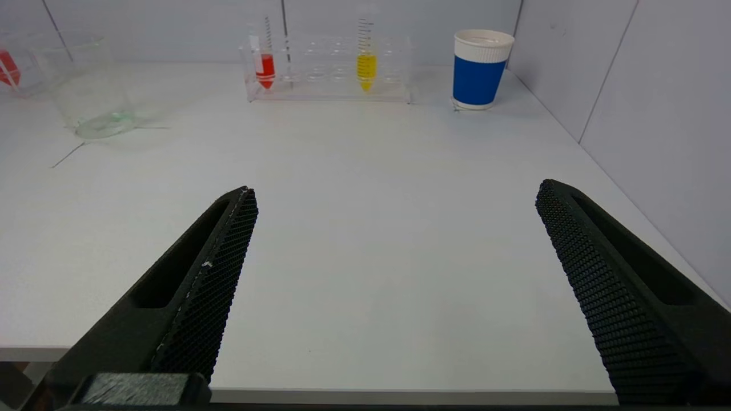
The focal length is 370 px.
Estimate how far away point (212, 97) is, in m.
0.550
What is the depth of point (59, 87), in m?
0.405
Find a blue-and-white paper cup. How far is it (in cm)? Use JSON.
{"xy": [483, 46], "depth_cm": 46.2}
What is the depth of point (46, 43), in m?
0.406
